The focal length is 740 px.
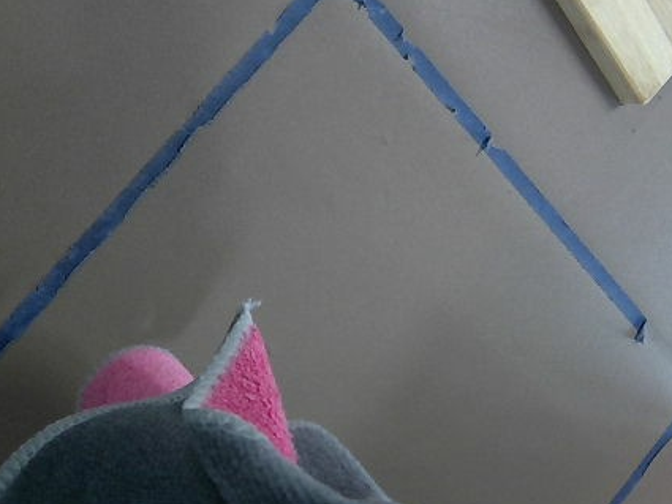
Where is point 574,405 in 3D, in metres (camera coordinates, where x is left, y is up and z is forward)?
(-0.155, -0.100, 0.480)

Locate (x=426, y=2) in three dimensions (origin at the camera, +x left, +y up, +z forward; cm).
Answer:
(-4.6, 12.7, 37.5)

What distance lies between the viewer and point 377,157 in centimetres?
38.5

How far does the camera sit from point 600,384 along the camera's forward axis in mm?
485

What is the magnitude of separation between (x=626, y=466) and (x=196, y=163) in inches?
14.51

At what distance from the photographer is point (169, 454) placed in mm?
197

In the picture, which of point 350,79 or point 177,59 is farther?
point 350,79

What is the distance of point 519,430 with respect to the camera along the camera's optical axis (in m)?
0.467

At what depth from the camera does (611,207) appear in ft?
1.489

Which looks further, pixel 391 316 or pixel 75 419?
pixel 391 316

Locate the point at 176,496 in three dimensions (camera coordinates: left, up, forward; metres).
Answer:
(0.041, -0.064, 0.190)

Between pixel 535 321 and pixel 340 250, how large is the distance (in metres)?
0.141

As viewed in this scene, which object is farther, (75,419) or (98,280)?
(98,280)

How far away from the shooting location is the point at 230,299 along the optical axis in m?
0.370

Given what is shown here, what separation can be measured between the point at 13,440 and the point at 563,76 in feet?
1.135

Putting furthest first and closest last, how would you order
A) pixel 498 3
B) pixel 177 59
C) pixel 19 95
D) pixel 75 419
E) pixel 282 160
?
pixel 498 3 > pixel 282 160 > pixel 177 59 > pixel 19 95 > pixel 75 419

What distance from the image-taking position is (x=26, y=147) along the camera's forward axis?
31.7 centimetres

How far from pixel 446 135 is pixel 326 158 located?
7.1cm

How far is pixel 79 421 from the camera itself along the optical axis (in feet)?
0.718

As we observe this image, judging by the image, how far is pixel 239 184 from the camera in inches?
14.12

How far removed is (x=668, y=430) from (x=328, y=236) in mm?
306

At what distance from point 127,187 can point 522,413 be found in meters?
0.280

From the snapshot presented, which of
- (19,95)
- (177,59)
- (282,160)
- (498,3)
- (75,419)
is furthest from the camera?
(498,3)
